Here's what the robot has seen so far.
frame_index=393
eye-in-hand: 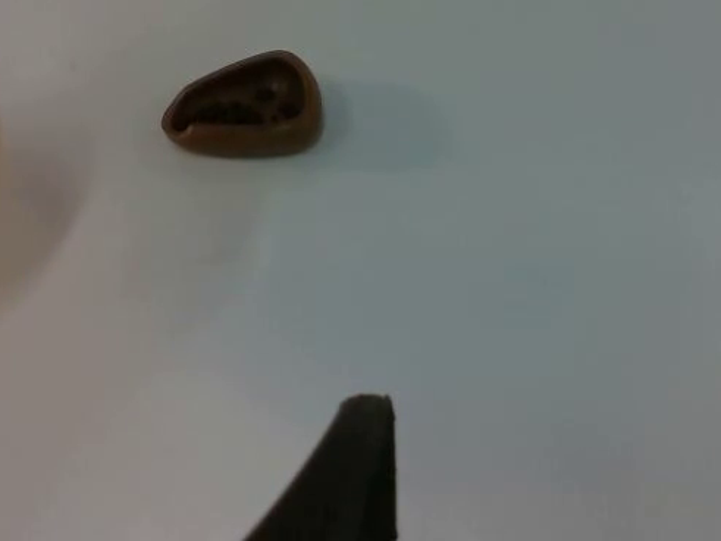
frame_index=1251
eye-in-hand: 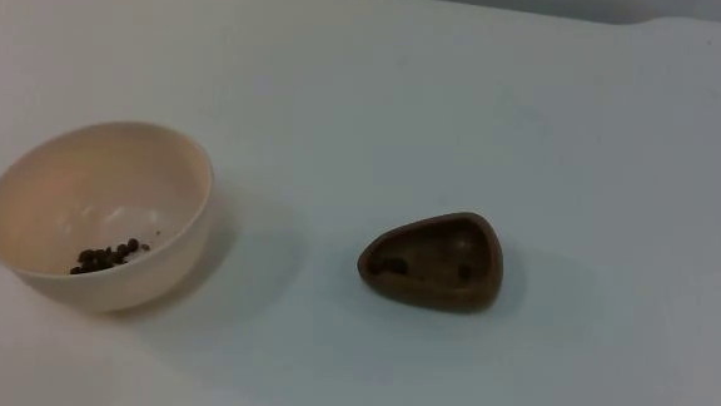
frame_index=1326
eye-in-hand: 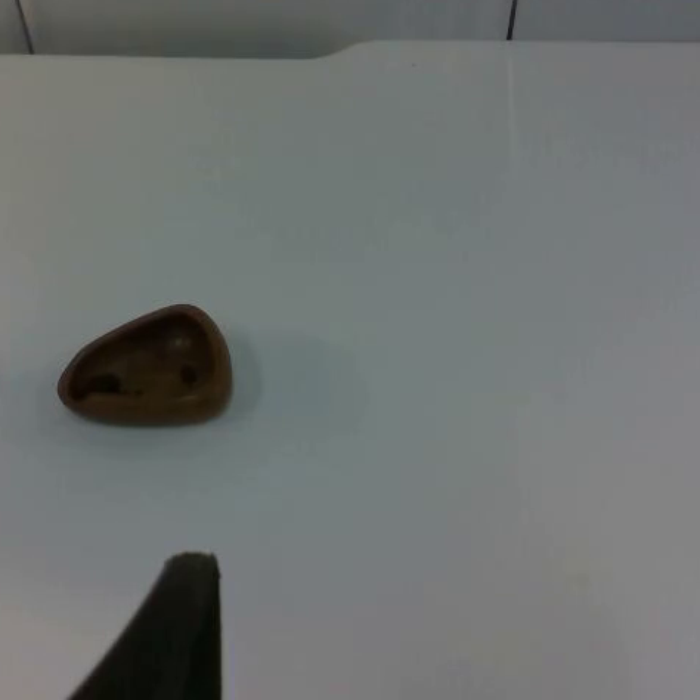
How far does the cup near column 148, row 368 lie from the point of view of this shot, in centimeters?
About 50.8 cm
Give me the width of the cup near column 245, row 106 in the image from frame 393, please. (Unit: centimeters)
About 5.9 cm
